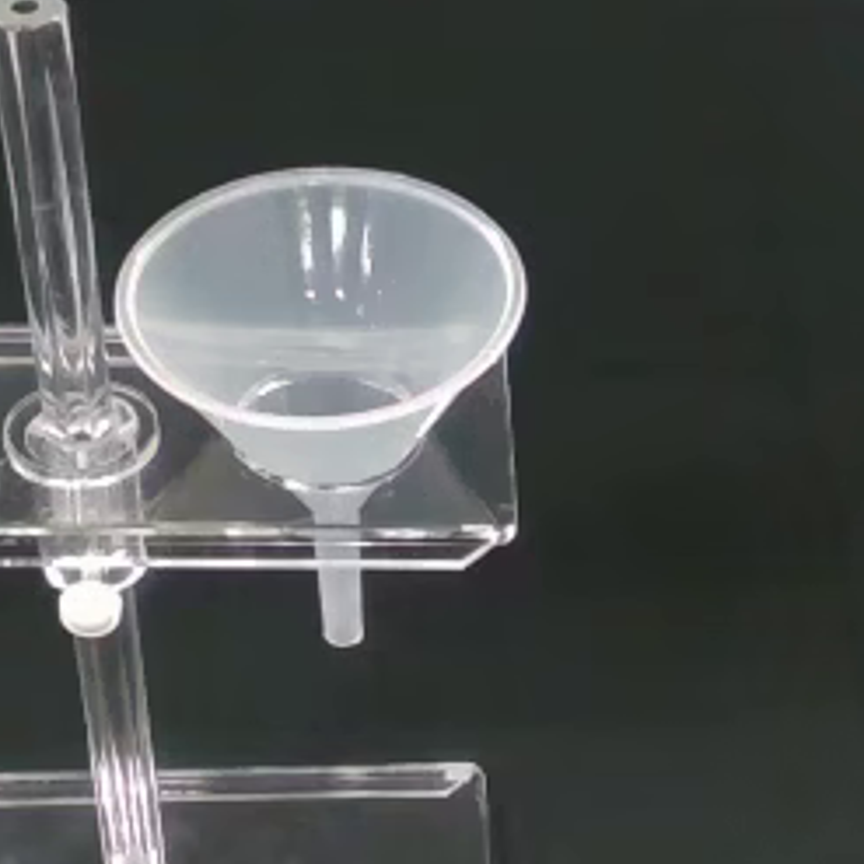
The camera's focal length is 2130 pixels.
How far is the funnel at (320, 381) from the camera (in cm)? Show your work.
Real size ~ 7.6 cm
Edges: (121, 279), (429, 437)
Apparent size = sqrt((429 - 121)**2 + (437 - 279)**2) = 346 px
Distance from the camera = focal length * real size / apparent size = 2130 * 7.6 / 346 = 46.8 cm
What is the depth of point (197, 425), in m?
0.483
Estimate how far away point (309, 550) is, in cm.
46.4
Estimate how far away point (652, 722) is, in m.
0.660
